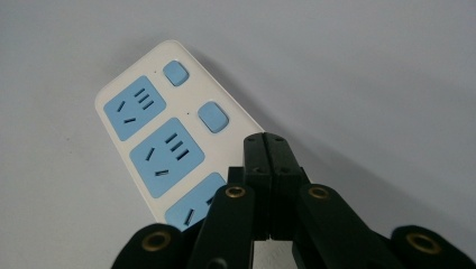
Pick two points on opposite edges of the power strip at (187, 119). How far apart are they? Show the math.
Physical span ≈ 6.8 cm
Edges: (131, 173), (220, 88)
Span in pixels = √((220 - 131)² + (173 - 88)²) = 123 px
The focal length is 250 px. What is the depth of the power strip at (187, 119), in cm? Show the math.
Distance from the camera = focal length · physical span / span in pixels = 250 · 6.8 / 123 = 13.8 cm
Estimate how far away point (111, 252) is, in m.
0.15
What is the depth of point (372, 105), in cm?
14.4
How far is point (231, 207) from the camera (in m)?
0.06
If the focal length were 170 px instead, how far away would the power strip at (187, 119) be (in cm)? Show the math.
Distance from the camera = focal length · physical span / span in pixels = 170 · 6.8 / 123 = 9.4 cm
